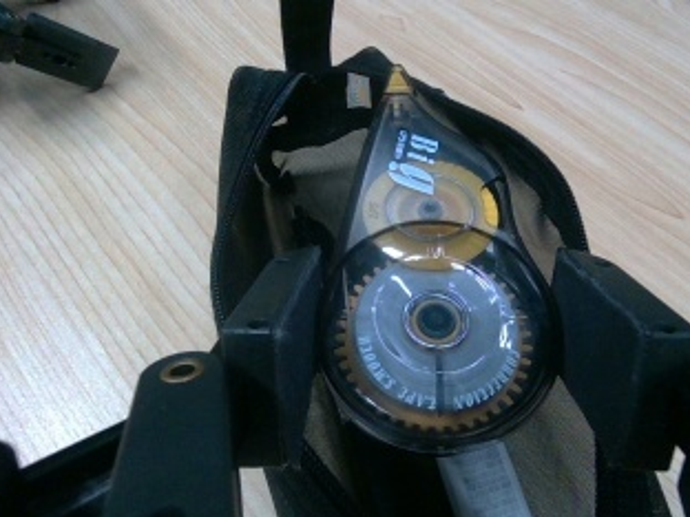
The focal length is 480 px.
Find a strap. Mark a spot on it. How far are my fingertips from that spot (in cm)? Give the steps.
Where the fingertips would meet: at (426, 301), depth ≈ 11.2 cm
Strap: at (308, 47), depth ≈ 17.8 cm
Forward = object depth - fingertip depth = 17.8 - 11.2 = 6.6 cm
Right of the fingertips ≈ -3.8 cm
Down from the fingertips ≈ -9.0 cm
Total distance = √(forward² + right² + down²) = √(6.6² + (-3.8)² + (-9.0)²) = 11.8 cm
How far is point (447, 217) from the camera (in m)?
0.10
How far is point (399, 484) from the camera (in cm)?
14.6
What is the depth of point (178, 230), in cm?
20.5
